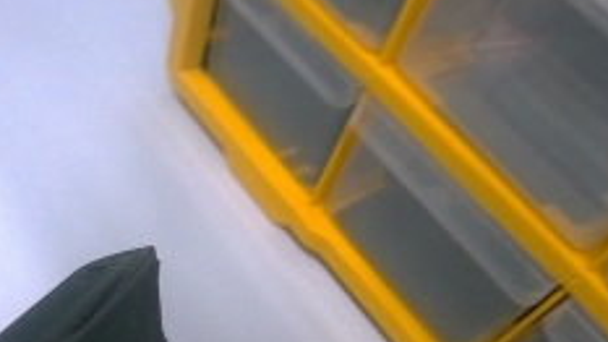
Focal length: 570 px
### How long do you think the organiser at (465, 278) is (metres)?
~0.107 metres

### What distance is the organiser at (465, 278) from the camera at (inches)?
~10.2 inches

